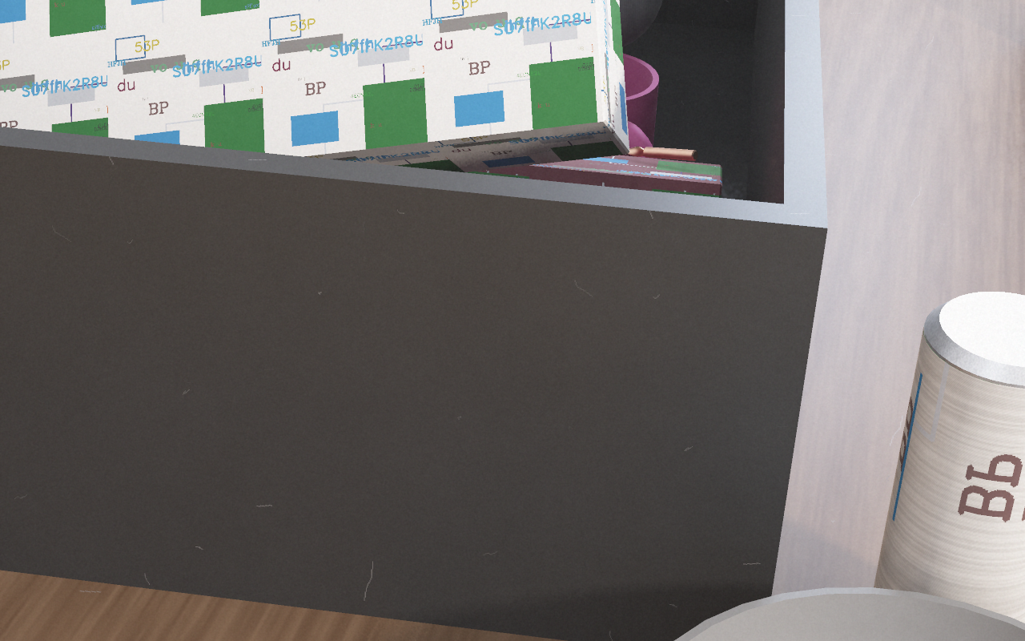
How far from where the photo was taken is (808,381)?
751 millimetres

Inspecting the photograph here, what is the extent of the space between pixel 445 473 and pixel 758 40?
1.590 feet

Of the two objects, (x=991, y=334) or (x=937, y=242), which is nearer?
(x=991, y=334)

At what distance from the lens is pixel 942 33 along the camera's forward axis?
1114 mm

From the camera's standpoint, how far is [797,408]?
54.0cm

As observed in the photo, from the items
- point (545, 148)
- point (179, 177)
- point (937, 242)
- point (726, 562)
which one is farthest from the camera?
point (937, 242)

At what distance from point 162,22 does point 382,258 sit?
0.199 metres

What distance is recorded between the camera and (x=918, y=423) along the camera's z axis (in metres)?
0.543

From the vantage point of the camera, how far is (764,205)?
0.518 m

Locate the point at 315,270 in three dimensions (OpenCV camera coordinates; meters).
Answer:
(-0.062, -0.016, 0.539)

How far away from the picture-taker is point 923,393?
53.7cm

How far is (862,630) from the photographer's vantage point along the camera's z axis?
543mm

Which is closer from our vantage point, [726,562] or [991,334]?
[991,334]

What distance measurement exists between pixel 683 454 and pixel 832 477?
15.5cm

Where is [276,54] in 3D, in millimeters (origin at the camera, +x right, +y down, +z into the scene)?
(-91, -102, 664)

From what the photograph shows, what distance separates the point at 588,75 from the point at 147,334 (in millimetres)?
189

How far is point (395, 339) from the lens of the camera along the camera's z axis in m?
0.547

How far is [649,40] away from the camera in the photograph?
3.524 feet

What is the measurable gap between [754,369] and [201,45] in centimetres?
26.8

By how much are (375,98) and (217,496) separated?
0.538ft

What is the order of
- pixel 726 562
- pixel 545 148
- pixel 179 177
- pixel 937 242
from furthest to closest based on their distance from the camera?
pixel 937 242
pixel 545 148
pixel 726 562
pixel 179 177

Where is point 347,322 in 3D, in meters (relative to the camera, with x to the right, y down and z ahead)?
(-0.052, 0.001, 0.547)
